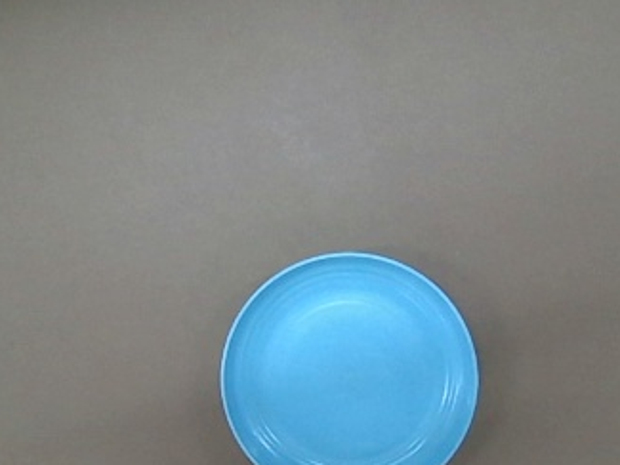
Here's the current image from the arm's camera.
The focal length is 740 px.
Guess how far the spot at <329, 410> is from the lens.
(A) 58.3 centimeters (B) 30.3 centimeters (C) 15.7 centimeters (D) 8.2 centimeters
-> A
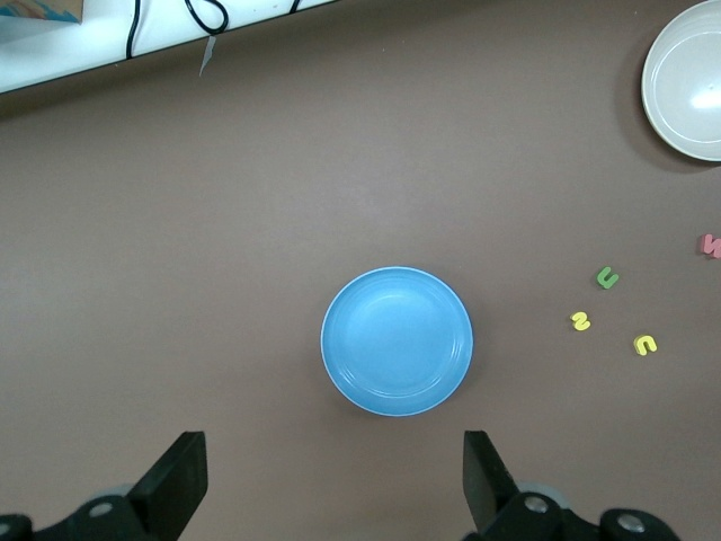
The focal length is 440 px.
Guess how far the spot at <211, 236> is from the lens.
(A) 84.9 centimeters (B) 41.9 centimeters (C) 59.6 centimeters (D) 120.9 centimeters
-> C
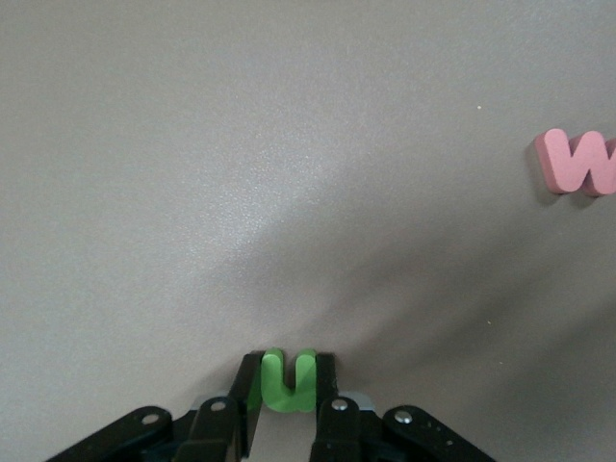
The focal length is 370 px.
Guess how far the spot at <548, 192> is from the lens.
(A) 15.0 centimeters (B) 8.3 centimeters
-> A
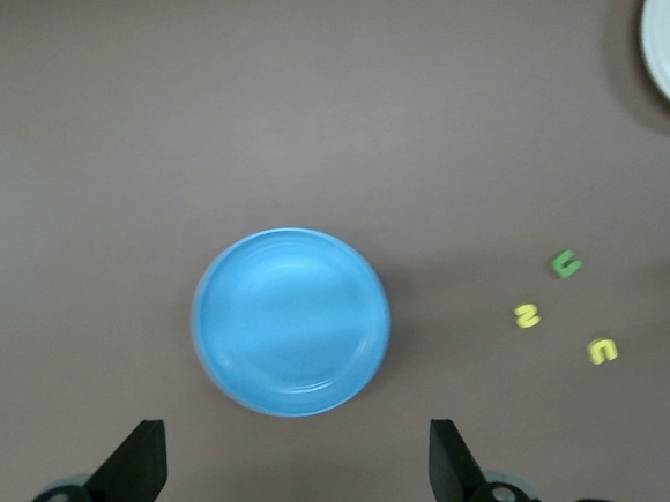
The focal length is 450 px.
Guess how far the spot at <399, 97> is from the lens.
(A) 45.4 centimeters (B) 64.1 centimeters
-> A
